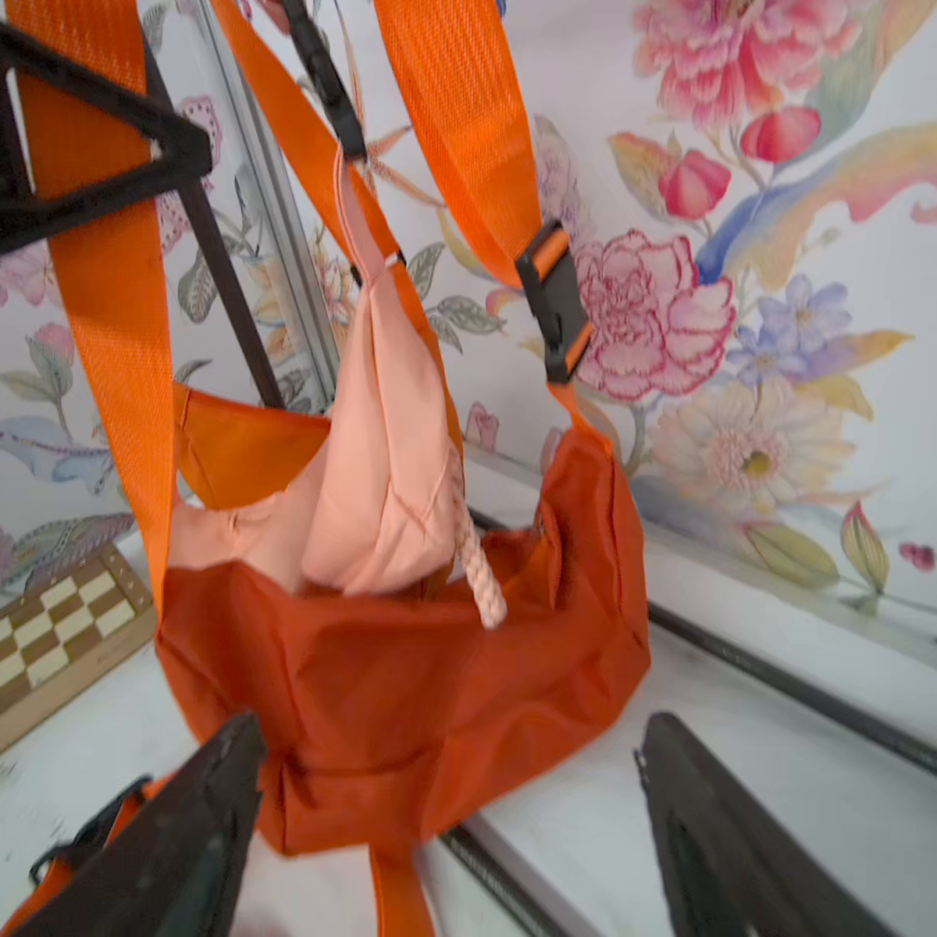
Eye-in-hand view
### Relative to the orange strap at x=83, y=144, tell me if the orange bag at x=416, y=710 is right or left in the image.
right

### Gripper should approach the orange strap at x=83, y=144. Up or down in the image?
up

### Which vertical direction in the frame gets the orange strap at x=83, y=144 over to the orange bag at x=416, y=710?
down

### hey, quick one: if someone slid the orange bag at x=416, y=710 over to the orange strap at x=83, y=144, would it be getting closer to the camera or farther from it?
closer

